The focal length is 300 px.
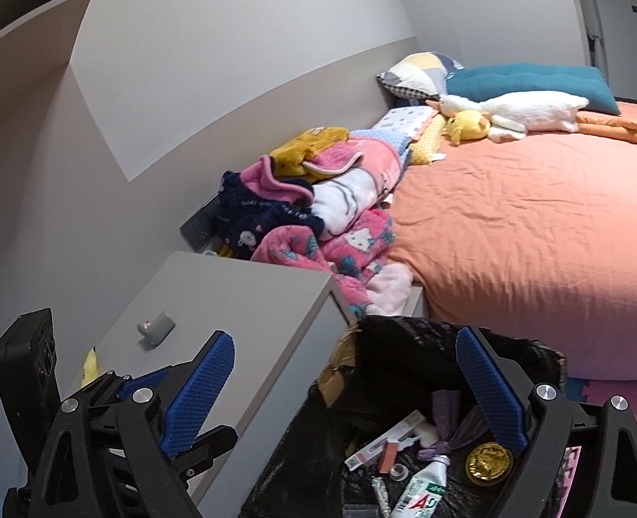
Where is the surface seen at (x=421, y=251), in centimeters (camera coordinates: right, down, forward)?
(27.6, -1.9, 76.6)

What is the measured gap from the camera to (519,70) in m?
1.19

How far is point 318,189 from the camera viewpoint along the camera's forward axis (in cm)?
77.2

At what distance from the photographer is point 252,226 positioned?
670mm

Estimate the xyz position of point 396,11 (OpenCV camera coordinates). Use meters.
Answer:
(0.561, -1.955, 1.659)

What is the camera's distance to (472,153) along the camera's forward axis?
103.8 cm

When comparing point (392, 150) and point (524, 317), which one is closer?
point (524, 317)

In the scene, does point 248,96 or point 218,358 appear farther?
point 248,96

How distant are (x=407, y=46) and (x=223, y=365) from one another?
2.52m

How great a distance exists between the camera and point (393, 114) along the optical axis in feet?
4.68

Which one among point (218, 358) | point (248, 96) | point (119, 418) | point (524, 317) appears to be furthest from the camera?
point (248, 96)

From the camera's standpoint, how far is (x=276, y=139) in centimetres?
94.8

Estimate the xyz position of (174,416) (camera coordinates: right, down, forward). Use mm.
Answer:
(-42, 44, 68)

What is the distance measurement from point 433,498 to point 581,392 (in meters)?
0.64

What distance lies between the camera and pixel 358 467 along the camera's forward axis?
0.43 m

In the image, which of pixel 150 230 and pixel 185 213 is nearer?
pixel 150 230

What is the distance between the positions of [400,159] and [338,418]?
0.90 m

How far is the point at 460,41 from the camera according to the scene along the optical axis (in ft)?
5.92

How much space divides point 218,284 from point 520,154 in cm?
113.4

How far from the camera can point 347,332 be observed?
0.44 m

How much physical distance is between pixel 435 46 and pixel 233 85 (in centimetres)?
218.6

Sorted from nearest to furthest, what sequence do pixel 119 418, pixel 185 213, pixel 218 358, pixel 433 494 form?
pixel 119 418
pixel 218 358
pixel 433 494
pixel 185 213

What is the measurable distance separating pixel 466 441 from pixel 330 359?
0.924 feet
